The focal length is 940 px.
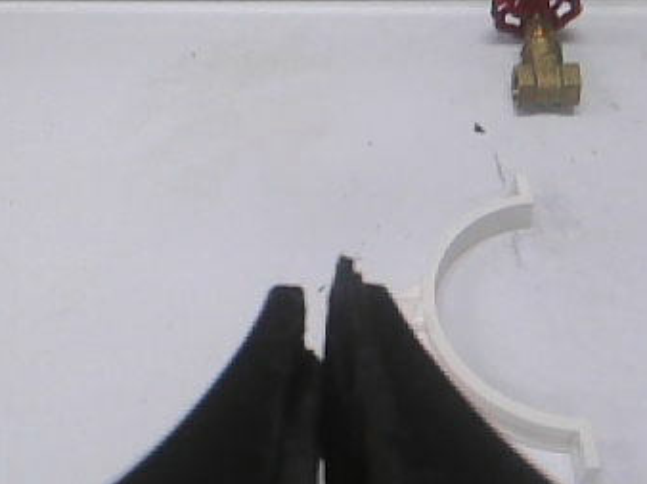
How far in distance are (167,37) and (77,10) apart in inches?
2.52

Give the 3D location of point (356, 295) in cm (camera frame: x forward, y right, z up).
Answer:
(11.9, 0.4, -0.7)

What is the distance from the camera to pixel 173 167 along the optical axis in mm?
493

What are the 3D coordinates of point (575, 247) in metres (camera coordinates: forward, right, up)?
(0.458, 0.122, -0.003)

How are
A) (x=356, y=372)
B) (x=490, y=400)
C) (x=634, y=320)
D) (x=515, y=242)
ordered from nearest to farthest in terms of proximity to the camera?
(x=356, y=372) → (x=490, y=400) → (x=634, y=320) → (x=515, y=242)

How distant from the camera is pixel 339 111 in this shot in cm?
51.5

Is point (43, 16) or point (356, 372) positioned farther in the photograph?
point (43, 16)

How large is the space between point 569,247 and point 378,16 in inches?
7.65

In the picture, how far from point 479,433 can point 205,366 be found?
1.128 feet

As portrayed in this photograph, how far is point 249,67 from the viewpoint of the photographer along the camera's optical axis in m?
0.54

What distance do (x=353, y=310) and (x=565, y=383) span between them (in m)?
0.32

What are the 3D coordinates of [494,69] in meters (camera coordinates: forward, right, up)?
(0.533, 0.099, 0.099)

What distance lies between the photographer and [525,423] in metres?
0.40

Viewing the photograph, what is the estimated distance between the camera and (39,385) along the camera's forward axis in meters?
0.42

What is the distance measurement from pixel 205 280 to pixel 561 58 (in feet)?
0.75

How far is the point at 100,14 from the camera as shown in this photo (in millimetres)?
567

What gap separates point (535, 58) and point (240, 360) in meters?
0.43

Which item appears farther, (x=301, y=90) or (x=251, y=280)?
(x=301, y=90)

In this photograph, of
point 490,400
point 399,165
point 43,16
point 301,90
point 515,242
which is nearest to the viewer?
point 490,400

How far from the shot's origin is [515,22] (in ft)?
1.76

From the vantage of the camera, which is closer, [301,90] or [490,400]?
[490,400]

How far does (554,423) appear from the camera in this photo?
1.307 feet

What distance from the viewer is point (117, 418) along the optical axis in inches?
16.12
